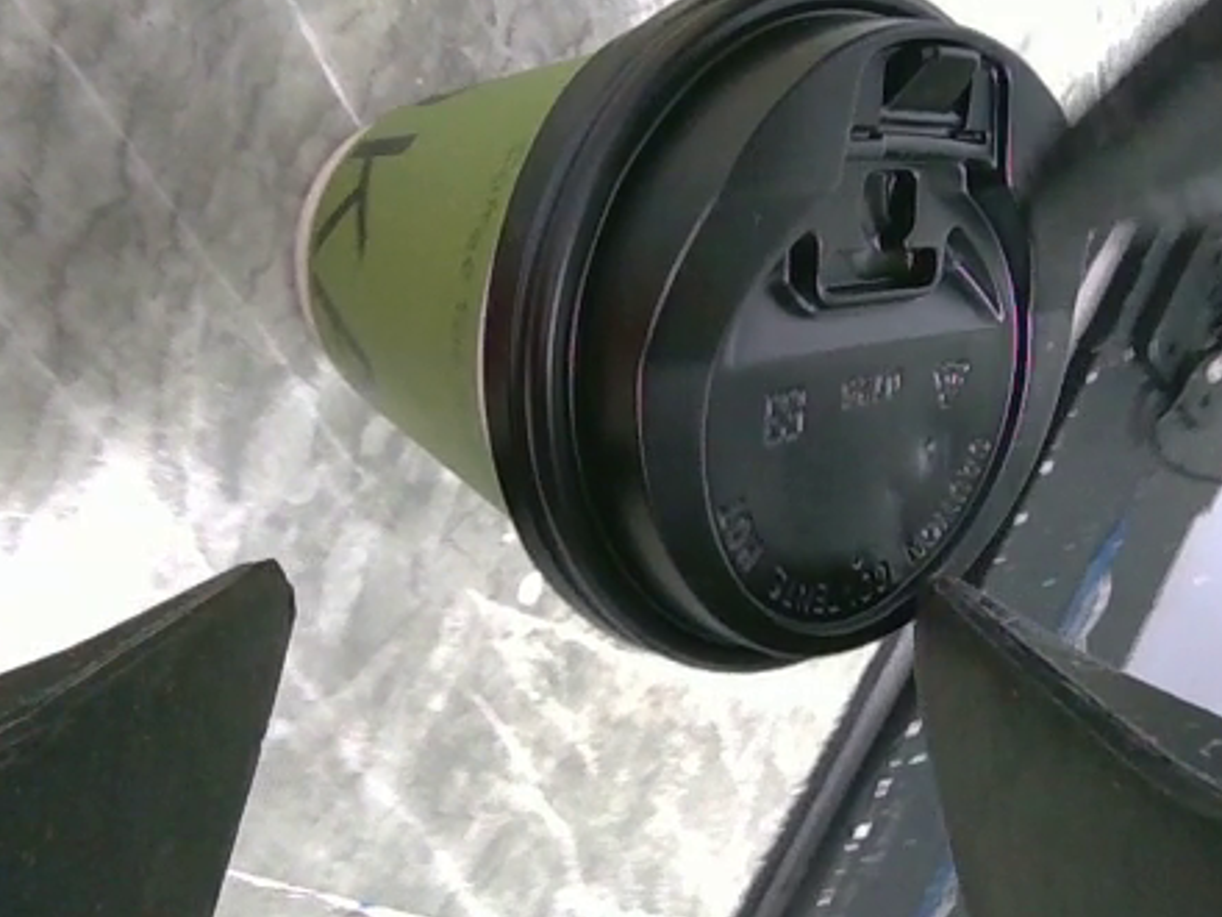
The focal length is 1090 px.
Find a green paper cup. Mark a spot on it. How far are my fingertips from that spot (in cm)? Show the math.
Where the fingertips would meet: pixel (594, 597), depth ≈ 14.9 cm
Green paper cup: pixel (692, 282), depth ≈ 11.3 cm
Forward = object depth - fingertip depth = 11.3 - 14.9 = -3.6 cm
Right of the fingertips ≈ 1.2 cm
Down from the fingertips ≈ -3.7 cm
Total distance = sqrt(forward^2 + right^2 + down^2) = sqrt((-3.6)^2 + 1.2^2 + (-3.7)^2) = 5.3 cm
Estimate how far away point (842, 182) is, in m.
0.121
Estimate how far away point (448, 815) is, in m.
0.264
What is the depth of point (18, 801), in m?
0.086
